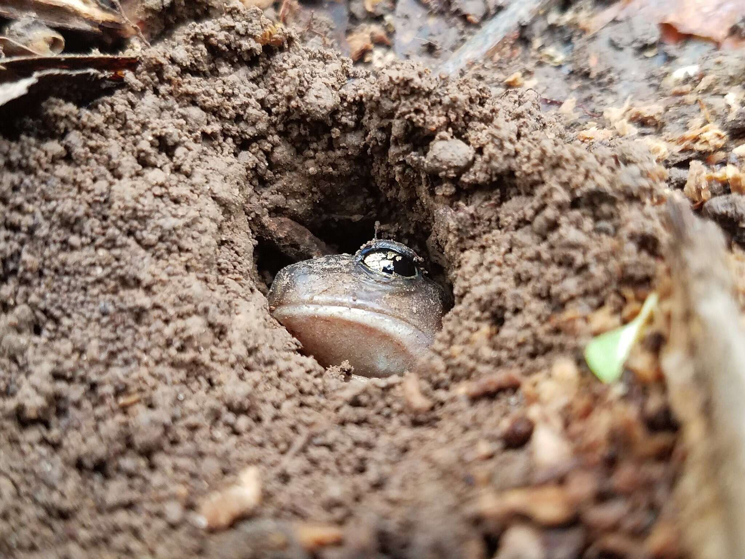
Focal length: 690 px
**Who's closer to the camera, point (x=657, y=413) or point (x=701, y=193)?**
point (x=657, y=413)

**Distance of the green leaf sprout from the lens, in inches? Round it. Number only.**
3

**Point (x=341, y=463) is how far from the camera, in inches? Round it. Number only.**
4

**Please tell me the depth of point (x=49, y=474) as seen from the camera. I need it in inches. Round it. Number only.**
4

